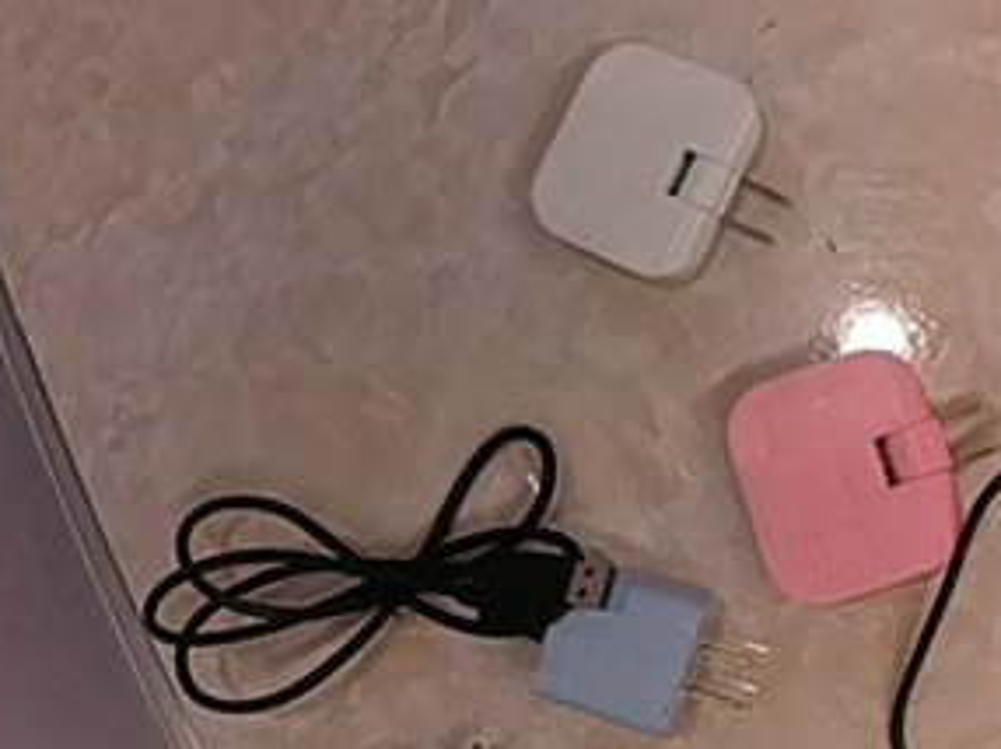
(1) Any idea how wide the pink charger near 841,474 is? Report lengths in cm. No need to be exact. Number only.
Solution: 6
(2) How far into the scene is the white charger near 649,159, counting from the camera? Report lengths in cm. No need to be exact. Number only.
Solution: 37
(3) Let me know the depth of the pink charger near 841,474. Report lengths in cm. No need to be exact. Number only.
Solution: 33
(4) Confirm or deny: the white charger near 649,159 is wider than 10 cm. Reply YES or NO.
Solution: NO
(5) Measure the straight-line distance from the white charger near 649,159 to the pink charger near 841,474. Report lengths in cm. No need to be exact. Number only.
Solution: 11
